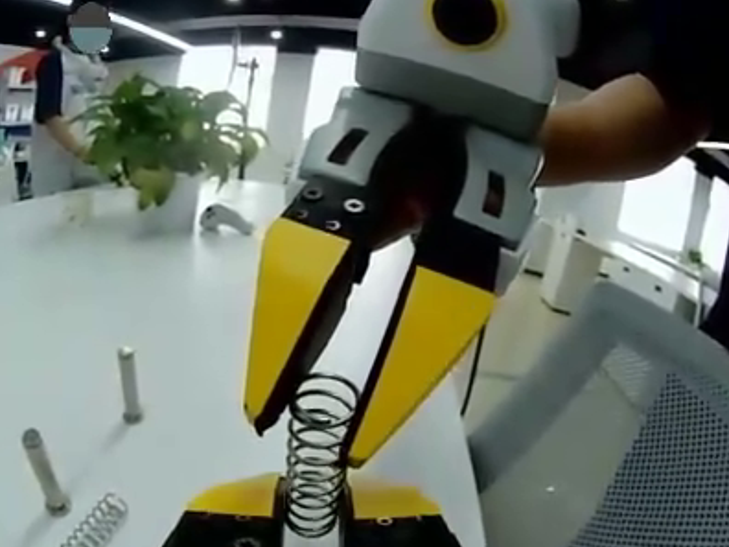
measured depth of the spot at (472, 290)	8.8 cm.
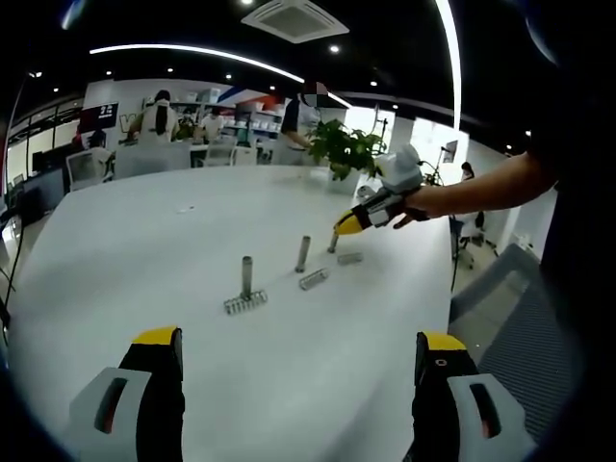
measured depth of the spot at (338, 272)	32.4 cm.
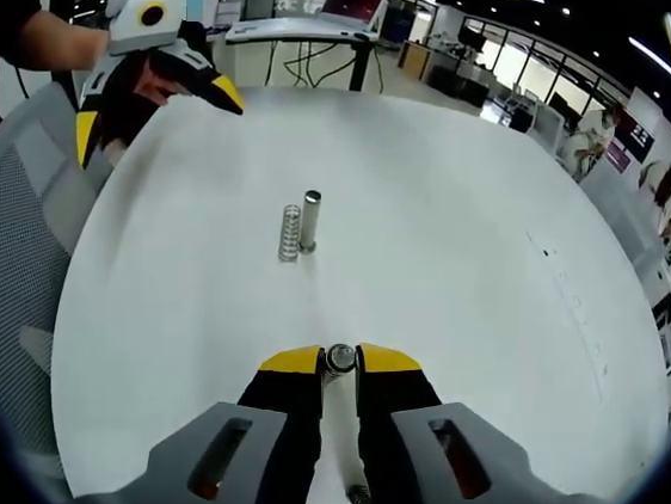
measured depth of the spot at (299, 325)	17.1 cm.
